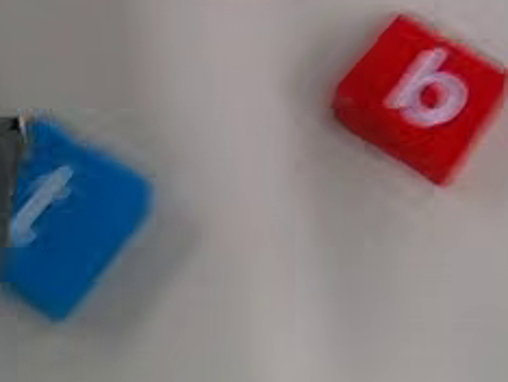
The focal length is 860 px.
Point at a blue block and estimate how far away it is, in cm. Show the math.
Location: (81, 202)
Edges: (14, 287), (99, 151)
Apparent size = sqrt((99 - 14)^2 + (287 - 151)^2) = 160 px
Physical size: about 3.1 cm
Depth = focal length * physical size / apparent size = 860 * 3.1 / 160 = 16.7 cm
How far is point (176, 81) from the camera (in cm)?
18.9
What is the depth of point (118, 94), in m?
0.184
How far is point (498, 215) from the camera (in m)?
0.177
